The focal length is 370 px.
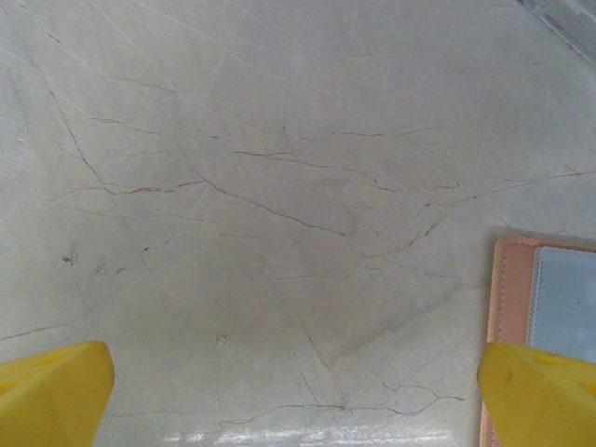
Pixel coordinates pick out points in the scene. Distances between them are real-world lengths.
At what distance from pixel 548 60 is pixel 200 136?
162mm

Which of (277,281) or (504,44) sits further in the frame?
(504,44)

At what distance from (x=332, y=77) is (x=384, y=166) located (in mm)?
42

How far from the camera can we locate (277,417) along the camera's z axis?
13.8cm

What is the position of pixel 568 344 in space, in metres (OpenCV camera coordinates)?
(0.117, 0.051, 0.153)

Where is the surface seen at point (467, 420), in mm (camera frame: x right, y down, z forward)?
(72, 81, 150)

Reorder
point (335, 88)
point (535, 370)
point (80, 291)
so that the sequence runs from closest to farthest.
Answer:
point (535, 370), point (80, 291), point (335, 88)

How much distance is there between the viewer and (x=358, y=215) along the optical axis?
0.489 feet

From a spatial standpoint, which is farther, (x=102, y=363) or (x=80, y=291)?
(x=80, y=291)

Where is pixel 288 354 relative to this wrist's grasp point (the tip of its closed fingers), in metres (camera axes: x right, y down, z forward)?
(-0.003, 0.015, 0.048)

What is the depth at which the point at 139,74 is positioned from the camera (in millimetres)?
139

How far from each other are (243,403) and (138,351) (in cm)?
4.3

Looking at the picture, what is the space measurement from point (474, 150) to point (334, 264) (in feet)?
0.264

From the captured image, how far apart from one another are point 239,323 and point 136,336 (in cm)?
3.8

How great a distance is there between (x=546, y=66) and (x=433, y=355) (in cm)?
14.2

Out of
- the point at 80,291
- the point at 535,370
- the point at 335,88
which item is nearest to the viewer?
the point at 535,370

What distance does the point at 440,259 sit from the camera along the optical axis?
0.153m

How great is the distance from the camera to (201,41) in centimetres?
14.4

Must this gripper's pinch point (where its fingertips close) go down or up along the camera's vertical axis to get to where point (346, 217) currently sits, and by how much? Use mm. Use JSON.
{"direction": "up", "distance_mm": 38}

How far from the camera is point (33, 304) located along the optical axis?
128 millimetres

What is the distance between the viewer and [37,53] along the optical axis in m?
0.134

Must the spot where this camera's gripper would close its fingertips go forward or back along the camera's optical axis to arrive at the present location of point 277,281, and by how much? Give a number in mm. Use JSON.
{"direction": "forward", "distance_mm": 49}

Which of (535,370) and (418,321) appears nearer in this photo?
(535,370)

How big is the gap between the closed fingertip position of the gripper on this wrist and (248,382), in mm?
54

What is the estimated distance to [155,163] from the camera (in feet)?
0.452

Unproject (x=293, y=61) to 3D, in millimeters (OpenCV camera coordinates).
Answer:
(0, -67, 149)

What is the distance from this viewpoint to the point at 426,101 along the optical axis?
0.516 feet
